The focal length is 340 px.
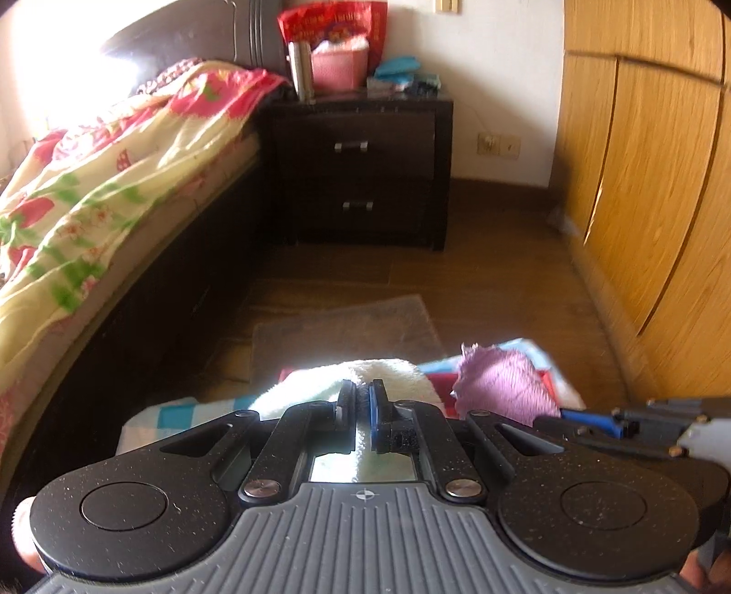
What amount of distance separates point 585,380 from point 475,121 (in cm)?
97.3

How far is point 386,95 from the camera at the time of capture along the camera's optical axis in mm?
796

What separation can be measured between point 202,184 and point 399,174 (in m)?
0.525

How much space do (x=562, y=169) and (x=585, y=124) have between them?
254 millimetres

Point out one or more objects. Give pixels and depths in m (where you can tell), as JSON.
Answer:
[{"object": "dark nightstand", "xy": [361, 169], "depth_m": 0.904}, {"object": "flowered quilt", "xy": [105, 182]}, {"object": "pale green-white fluffy cloth", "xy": [320, 381]}, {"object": "grey mat", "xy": [347, 324], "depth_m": 0.504}, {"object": "purple cloth", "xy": [498, 384], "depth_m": 0.225}, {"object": "pink basket", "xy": [340, 66], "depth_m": 0.852}]

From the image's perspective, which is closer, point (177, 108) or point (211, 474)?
point (211, 474)

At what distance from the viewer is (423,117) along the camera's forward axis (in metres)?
0.772

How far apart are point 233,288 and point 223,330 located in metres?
0.176

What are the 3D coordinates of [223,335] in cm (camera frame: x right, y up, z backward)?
(-37.4, -6.7, -84.3)

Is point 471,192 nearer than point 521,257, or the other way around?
point 521,257

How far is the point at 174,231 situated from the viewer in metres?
0.591

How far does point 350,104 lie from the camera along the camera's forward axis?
2.571 feet

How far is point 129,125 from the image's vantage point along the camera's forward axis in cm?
82.0

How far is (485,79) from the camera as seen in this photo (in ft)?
3.192

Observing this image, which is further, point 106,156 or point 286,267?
point 286,267

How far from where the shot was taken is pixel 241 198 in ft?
2.709

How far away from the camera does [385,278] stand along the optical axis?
97.6 centimetres

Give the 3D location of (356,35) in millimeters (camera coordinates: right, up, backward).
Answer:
(-31, 915, -872)
